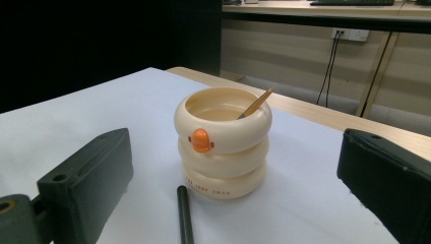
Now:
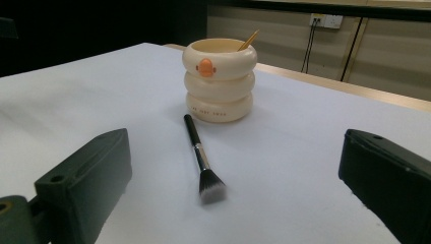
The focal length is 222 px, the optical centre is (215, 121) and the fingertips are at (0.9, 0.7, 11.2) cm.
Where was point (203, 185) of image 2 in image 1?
out of view
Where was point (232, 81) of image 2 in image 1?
[237, 154]
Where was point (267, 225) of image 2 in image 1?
out of view
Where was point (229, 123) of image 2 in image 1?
[233, 200]
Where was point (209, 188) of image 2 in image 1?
out of view
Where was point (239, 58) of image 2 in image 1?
[246, 125]
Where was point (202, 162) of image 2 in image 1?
out of view
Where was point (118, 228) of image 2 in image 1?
out of view
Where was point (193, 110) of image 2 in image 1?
[189, 182]
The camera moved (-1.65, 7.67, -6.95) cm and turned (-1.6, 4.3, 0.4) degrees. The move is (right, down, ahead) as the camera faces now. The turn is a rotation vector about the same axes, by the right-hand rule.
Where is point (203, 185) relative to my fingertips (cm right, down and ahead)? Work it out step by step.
Same point in image 1: out of view, so can't triangulate
Depth by eye: about 20.6 cm
Right of the camera = (x - centre x) * depth / focal length = (203 - 215) * 20.6 / 222 = -1.1 cm
Down from the camera = (y - centre y) * depth / focal length = (185 - 121) * 20.6 / 222 = 5.9 cm
Offset = (right, down, depth) - fingertips = (-1.1, 5.9, 20.6) - (0.9, 0.7, 11.2) = (-2.0, 5.2, 9.4) cm
If I closed now, would that point be between the fingertips? no
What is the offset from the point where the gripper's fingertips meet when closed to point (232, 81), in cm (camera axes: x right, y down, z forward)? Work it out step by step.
Same point in image 1: (237, 154)
Lens distortion: small
With the camera's turn undone = (237, 154) rotated by (1.6, -4.3, -0.4) degrees = (220, 147)
Disparity in y = 147 - 81 = 66 px
Pixels from centre = 147 - 121 = 26 px
Depth = (focal length * move down - pixels from centre * move ahead) / disparity = (222 * 7.67 - 26 * (-6.95)) / 66 = (1702.74 - (-180.7)) / 66 = 1883.44 / 66 = 28.5 cm
Right of the camera = (x - centre x) * depth / focal length = (232 - 215) * 28.5 / 222 = 2.2 cm
Down from the camera = (y - centre y) * depth / focal length = (81 - 121) * 28.5 / 222 = -5.1 cm
Offset = (right, down, depth) - fingertips = (2.2, -5.1, 28.5) - (0.9, 0.7, 11.2) = (1.3, -5.8, 17.3) cm
If I closed now, would that point be between the fingertips? no
